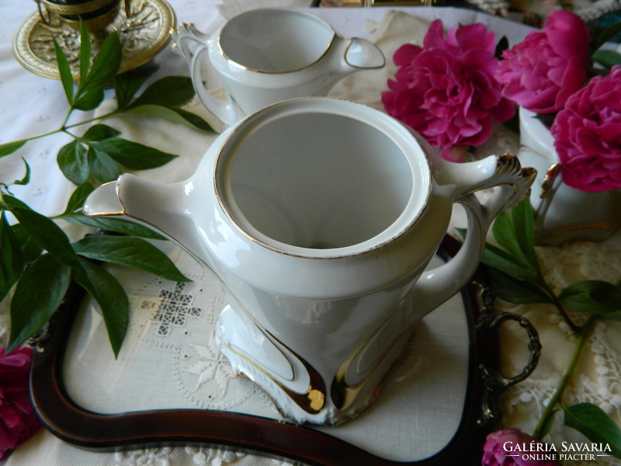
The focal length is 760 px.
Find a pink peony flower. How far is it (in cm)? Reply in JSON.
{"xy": [449, 86], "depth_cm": 53.0}
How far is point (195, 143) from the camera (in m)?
0.586
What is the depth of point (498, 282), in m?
0.489
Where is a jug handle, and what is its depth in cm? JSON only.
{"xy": [477, 220], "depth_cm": 38.6}
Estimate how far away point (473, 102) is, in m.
0.537
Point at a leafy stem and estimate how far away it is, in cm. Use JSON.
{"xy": [563, 380], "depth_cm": 45.7}
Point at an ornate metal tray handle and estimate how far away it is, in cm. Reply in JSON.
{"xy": [496, 375], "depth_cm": 44.6}
